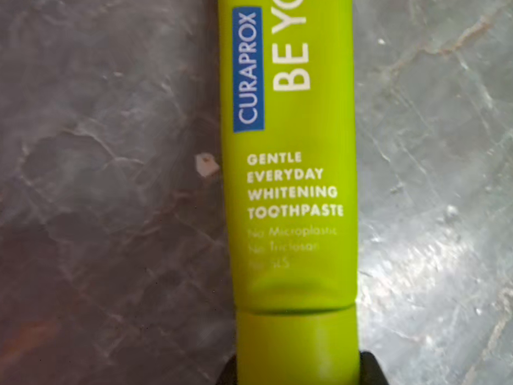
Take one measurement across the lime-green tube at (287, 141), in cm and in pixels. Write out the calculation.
True size: about 3.4 cm
Opposite edges: (223, 142), (355, 140)
Apparent size = sqrt((355 - 223)^2 + (142 - 140)^2) = 132 px
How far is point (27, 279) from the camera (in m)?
0.107
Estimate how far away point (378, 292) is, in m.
0.129
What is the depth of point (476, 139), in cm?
13.6
